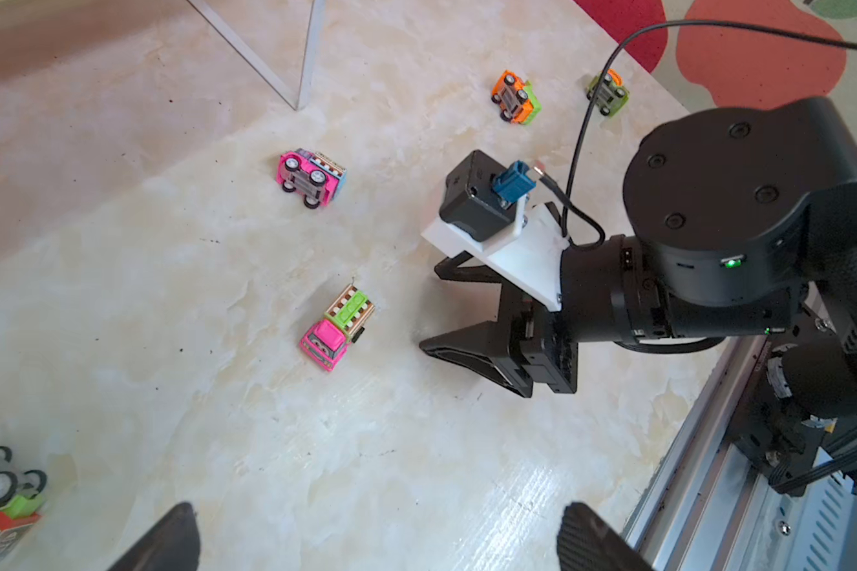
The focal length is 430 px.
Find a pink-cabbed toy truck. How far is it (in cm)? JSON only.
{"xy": [311, 174], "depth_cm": 33.6}
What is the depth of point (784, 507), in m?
0.364
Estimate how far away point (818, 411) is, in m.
0.358
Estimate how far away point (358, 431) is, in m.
0.297
